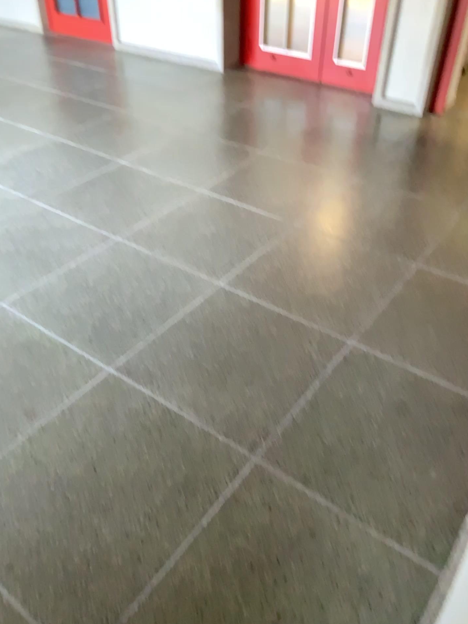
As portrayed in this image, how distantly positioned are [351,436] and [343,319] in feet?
2.01

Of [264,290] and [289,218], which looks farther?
[289,218]

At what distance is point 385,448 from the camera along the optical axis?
5.71 feet

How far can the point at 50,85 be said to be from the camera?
15.9 feet

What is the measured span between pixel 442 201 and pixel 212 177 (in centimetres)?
141

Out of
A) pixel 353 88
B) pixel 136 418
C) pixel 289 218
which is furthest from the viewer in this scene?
pixel 353 88

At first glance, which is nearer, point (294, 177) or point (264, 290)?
point (264, 290)

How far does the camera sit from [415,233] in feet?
9.30

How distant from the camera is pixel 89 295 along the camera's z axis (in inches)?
93.3

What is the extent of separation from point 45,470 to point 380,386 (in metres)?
1.19

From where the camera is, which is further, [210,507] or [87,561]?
[210,507]

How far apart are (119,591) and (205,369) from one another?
0.84 m

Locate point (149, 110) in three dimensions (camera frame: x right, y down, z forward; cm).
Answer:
(-69, -163, 424)

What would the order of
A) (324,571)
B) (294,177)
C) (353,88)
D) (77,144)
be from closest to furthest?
(324,571)
(294,177)
(77,144)
(353,88)

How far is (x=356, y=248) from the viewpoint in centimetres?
270

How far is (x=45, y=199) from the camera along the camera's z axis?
311cm

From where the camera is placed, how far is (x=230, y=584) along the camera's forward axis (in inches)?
55.1

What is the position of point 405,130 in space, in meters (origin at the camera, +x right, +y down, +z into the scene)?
(1.34, -1.42, 4.12)

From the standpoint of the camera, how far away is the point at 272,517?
1.54 m

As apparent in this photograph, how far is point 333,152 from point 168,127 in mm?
1259

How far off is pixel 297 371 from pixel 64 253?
4.46ft

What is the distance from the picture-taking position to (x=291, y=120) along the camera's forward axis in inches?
164

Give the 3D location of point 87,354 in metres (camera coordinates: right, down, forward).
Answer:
(-0.58, 0.17, 2.09)
